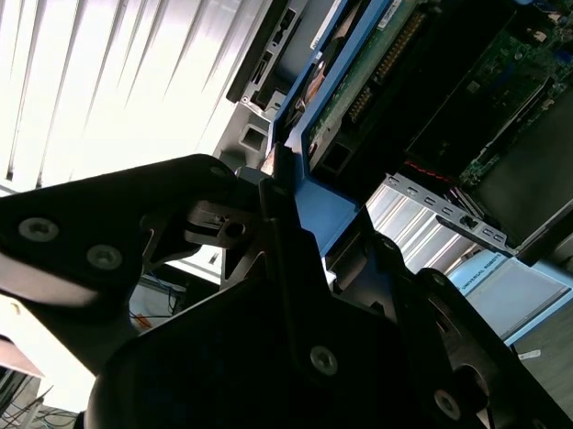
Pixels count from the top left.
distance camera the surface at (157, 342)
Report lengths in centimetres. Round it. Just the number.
6

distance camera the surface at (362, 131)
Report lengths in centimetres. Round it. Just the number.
12

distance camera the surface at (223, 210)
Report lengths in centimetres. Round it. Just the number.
10

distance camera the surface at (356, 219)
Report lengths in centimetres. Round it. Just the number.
14

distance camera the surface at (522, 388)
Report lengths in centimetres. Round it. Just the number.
9

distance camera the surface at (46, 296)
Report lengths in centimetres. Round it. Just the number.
7

